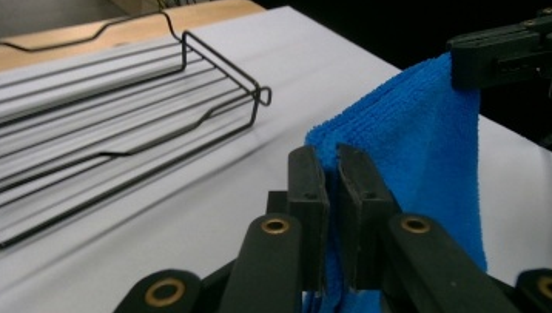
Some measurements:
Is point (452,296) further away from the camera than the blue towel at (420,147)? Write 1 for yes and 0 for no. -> 0
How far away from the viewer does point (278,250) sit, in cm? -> roughly 6.3cm
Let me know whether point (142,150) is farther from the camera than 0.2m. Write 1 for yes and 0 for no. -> 1
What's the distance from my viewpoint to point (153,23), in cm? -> roughly 45.2cm
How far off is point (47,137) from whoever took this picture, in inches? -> roughly 10.2in
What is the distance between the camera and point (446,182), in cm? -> roughly 16.9cm
